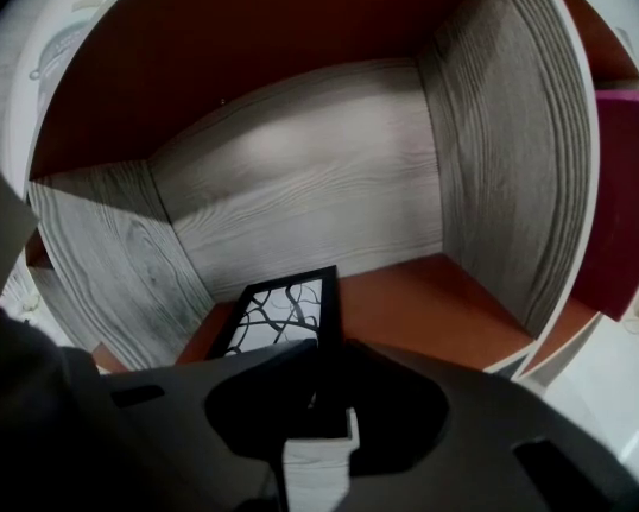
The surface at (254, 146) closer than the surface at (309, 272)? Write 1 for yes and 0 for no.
1
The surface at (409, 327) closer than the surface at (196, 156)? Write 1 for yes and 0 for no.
1
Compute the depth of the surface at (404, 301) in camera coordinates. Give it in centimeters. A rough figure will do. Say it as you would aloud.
fourteen centimetres
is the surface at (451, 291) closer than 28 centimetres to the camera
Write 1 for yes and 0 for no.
1
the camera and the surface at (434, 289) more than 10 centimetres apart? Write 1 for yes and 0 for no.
1
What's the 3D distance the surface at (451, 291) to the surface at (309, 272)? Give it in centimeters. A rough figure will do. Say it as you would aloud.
fourteen centimetres
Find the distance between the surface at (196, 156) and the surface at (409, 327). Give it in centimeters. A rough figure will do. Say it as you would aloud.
twenty-four centimetres
